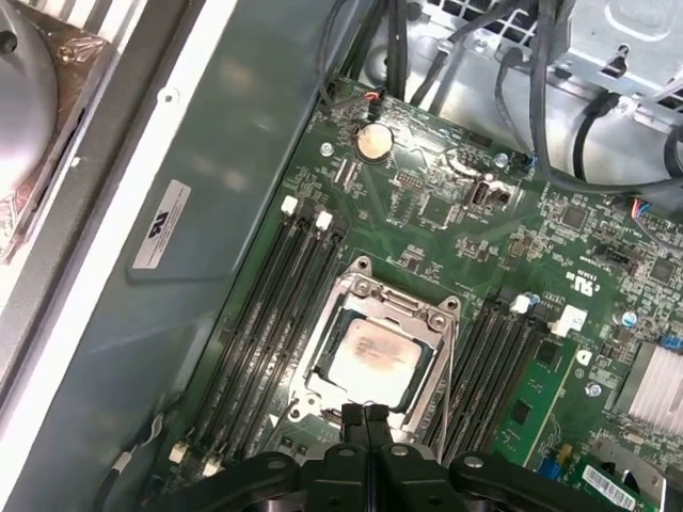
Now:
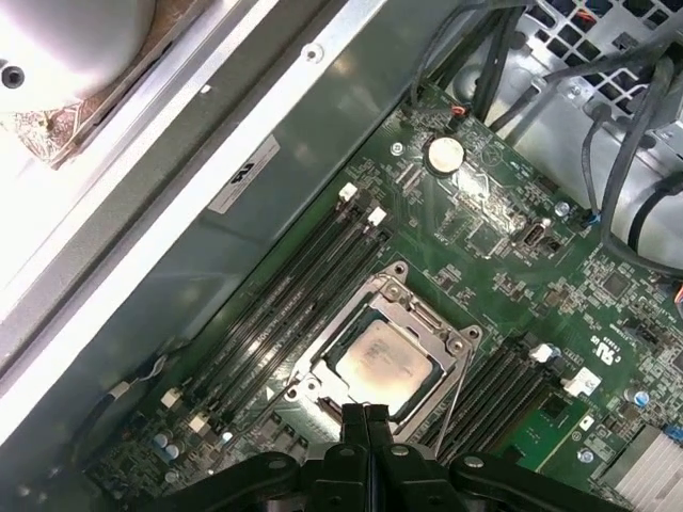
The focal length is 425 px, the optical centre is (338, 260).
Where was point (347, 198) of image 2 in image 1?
[291, 212]
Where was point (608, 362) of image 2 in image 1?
[589, 293]
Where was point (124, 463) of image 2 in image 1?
out of view
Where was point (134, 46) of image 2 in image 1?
[47, 125]
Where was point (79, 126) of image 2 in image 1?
[17, 217]
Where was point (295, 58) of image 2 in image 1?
[154, 104]
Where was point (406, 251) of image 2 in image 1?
[364, 244]
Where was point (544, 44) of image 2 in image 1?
[439, 7]
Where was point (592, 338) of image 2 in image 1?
[567, 275]
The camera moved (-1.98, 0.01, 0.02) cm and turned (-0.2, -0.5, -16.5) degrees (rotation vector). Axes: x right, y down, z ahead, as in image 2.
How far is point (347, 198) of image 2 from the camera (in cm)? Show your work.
In image 1: (291, 212)
Lens distortion: small
With the camera's turn undone = (291, 212) rotated by (0.2, 0.5, 16.5) degrees = (310, 200)
Disparity in x = 310 - 347 = -37 px
Pixels from centre = 310 - 338 = -28 px
Depth = (focal length × move right - pixels from centre × move ahead) / disparity = (425 × (-1.98) - (-28) × 0.02) / (-37) = (-841.5 - (-0.56)) / (-37) = -840.94 / (-37) = 22.7 cm
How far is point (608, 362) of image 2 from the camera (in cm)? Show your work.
In image 1: (589, 293)
Lens distortion: small
With the camera's turn undone = (589, 293) rotated by (0.2, 0.5, 16.5) degrees = (574, 362)
Disparity in x = 574 - 608 = -34 px
Pixels from centre = 574 - 338 = 236 px
Depth = (focal length × move right - pixels from centre × move ahead) / disparity = (425 × (-1.98) - 236 × 0.02) / (-34) = (-841.5 - 4.72) / (-34) = -846.22 / (-34) = 24.9 cm
